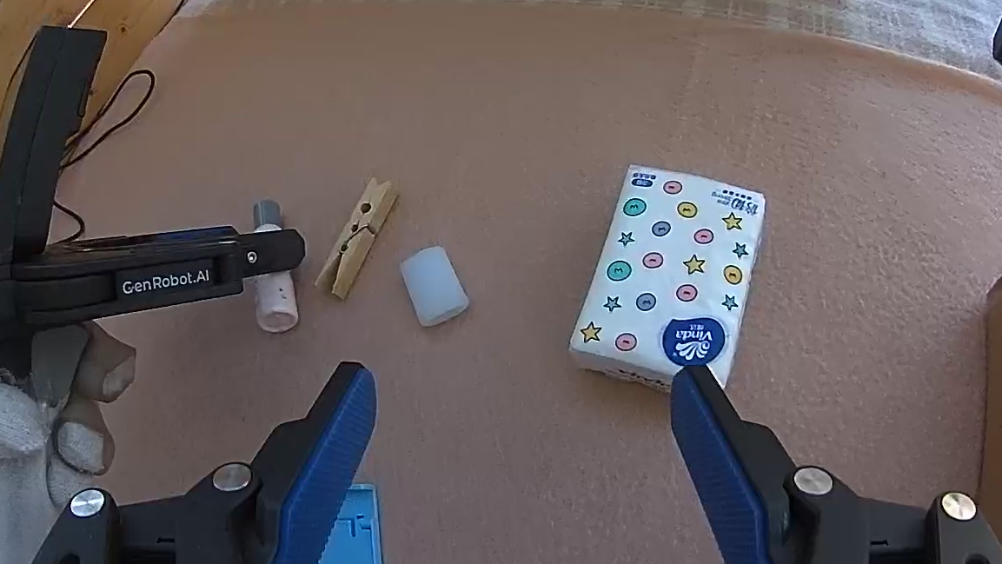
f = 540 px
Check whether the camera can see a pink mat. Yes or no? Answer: yes
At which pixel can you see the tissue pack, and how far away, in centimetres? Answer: (671, 273), 17.4 cm
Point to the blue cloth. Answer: not in this picture
